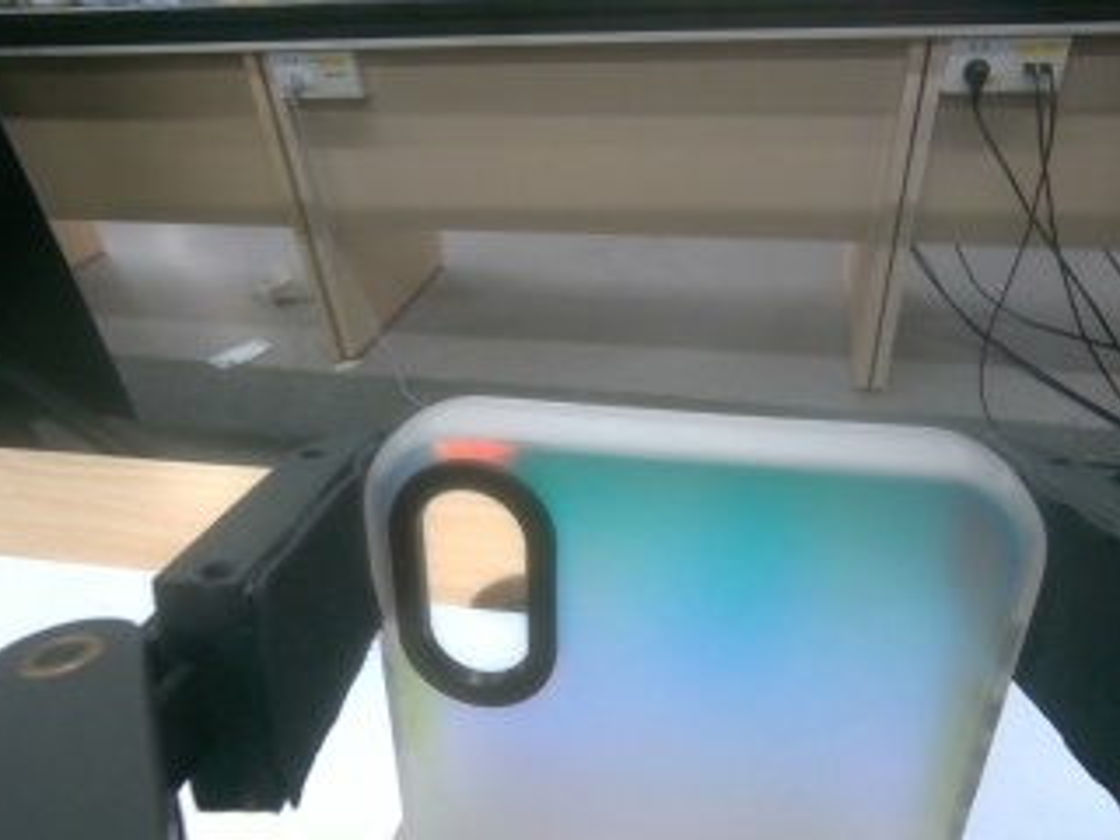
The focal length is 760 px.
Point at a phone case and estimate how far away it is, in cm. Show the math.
Pixel: (785, 568)
Endpoints: (386, 619), (1027, 619)
Size in pixels = 1027 − 386 = 641 px
Real size ≈ 7.1 cm
Distance = focal length × real size / size in pixels = 760 × 7.1 / 641 = 8.4 cm
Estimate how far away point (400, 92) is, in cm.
140.0
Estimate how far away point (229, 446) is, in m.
1.538
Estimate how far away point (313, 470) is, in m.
0.090
